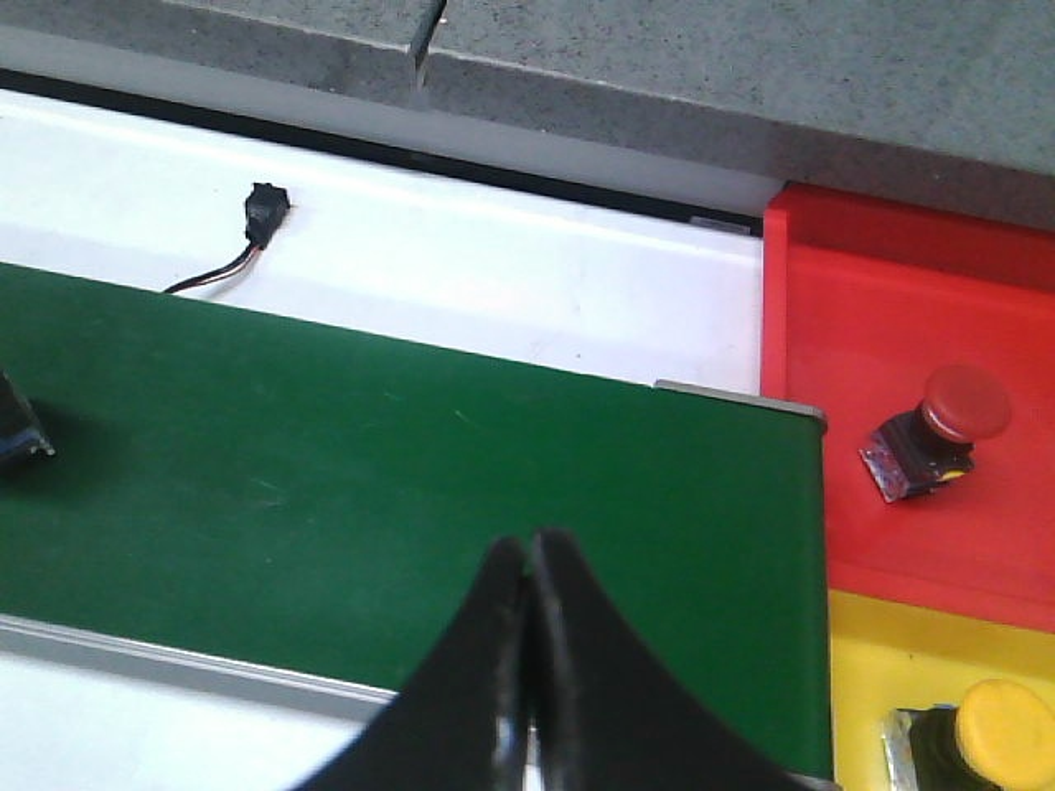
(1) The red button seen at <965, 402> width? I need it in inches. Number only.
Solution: 1.4
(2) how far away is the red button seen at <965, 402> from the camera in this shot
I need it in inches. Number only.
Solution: 14.4
